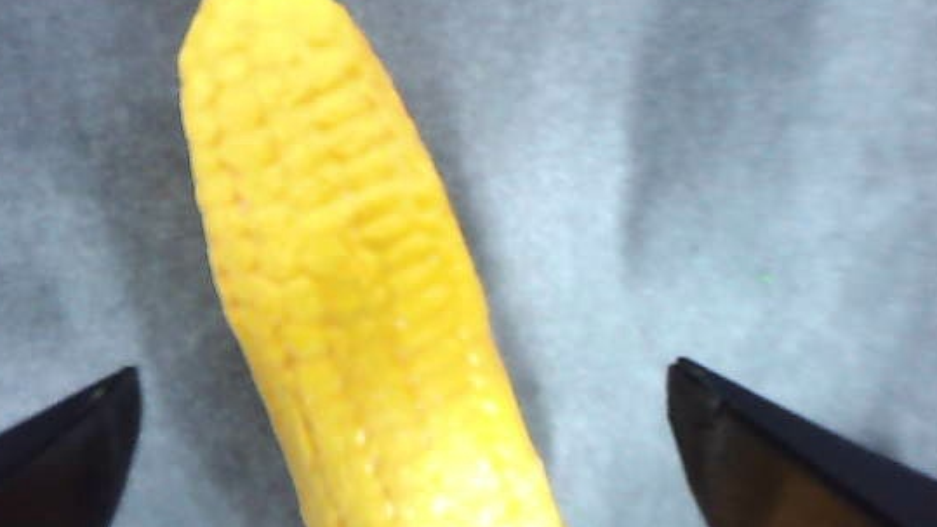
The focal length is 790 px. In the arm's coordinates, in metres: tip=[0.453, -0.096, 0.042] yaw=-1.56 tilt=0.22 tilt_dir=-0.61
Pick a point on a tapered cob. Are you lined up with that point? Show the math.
Tapered cob: at (360, 334)
Where the gripper would land: (386, 333)
Gap right in the picture ≈ -0.008 m
Gap up in the picture ≈ 0.012 m
Picture right, in the arm's axes = (cos(yaw), sin(yaw)) = (cos(-1.56), sin(-1.56)) = (0.011, -1.000)
Picture up, in the arm's axes = (-sin(yaw), cos(yaw)) = (1.000, 0.011)
Move = gap right · picture right + gap up · picture up = -0.008 · (0.011, -1.000) + 0.012 · (1.000, 0.011) = (0.012, 0.008) m
New position = tip + move = (0.453, -0.096) + (0.012, 0.008) = (0.465, -0.088) m
Distance to move = √(0.012² + 0.008²) = 0.014 m
Lined up (within 0.02 m)? 0.014 < 0.02, so yes
